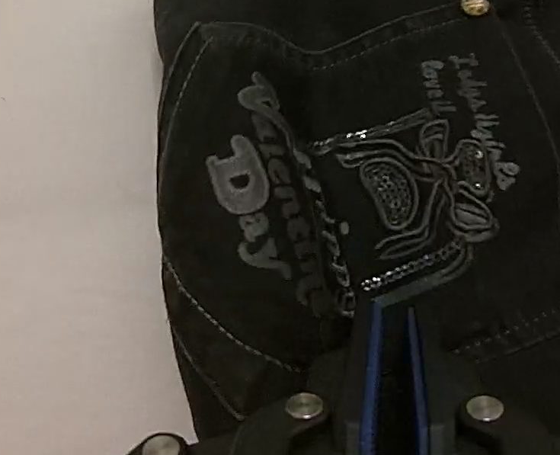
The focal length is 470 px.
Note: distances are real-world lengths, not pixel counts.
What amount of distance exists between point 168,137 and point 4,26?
18.4 centimetres

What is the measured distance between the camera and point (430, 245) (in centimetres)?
14.2

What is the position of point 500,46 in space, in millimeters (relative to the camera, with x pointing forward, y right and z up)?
(165, 87, 74)

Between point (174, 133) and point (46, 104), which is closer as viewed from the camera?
point (174, 133)

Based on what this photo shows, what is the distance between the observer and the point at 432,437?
0.069m

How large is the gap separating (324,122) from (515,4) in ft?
0.351

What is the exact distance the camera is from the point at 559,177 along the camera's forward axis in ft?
0.495

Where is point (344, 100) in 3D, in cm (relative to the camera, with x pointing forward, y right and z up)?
(16.0, 2.2, 4.4)

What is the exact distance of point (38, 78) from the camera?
0.206 metres

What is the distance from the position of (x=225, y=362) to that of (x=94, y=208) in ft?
0.296

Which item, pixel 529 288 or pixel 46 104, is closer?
pixel 529 288

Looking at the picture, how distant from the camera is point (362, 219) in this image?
146 mm

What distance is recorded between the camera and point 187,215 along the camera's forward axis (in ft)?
0.425

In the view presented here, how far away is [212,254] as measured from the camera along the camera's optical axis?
0.127 metres

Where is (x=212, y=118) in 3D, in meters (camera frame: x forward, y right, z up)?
(0.135, -0.020, 0.031)

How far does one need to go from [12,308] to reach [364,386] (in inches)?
5.43

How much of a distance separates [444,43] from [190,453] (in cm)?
16.3

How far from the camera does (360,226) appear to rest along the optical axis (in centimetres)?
14.5

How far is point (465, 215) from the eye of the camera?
0.476 ft

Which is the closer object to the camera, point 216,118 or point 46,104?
point 216,118

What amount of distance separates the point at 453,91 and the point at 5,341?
19.1 cm
